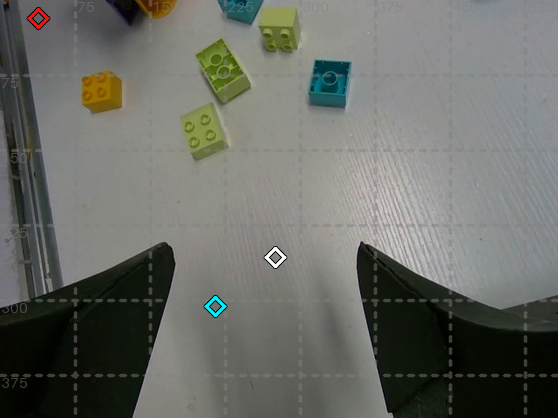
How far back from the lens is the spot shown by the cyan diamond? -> The camera is 29.4 cm from the spot shown by the cyan diamond.
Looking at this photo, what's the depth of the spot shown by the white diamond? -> That's 29.2 cm.
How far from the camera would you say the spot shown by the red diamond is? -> Looks like 39.2 cm.
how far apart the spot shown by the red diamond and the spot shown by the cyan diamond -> I get 39.2 cm.
